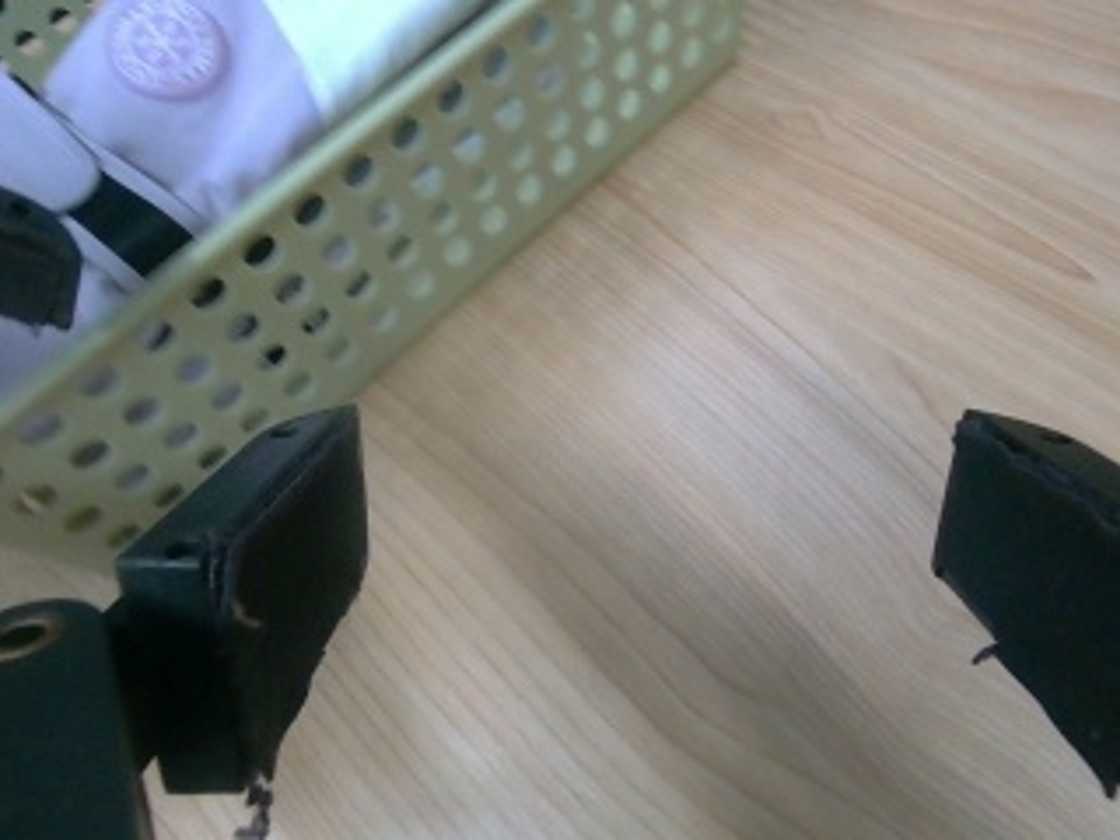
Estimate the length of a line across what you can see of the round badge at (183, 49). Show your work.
Physical size ≈ 3.0 cm
Opposite edges: (110, 49), (225, 49)
Apparent size = 225 - 110 = 115 px
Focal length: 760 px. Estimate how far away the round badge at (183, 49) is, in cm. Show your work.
Depth = focal length * physical size / apparent size = 760 * 3.0 / 115 = 19.8 cm
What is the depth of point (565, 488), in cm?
21.5
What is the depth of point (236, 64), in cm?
20.9
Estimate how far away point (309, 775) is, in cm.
19.2
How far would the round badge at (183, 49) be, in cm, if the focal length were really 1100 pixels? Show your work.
Depth = focal length * physical size / apparent size = 1100 * 3.0 / 115 = 28.7 cm
